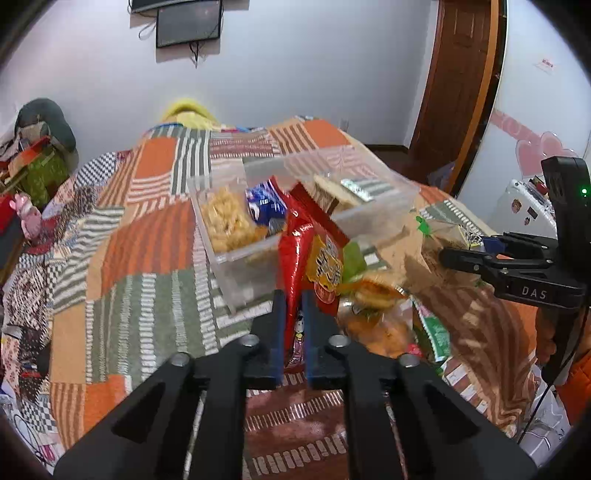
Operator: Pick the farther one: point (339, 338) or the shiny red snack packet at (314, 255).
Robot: shiny red snack packet at (314, 255)
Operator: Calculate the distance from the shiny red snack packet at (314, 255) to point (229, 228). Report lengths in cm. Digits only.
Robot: 10.3
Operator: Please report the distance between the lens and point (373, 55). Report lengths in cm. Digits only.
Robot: 132.2
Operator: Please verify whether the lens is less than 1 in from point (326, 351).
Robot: No
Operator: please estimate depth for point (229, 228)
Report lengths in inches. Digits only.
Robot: 8.2
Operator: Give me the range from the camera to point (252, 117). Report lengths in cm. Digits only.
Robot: 143.9
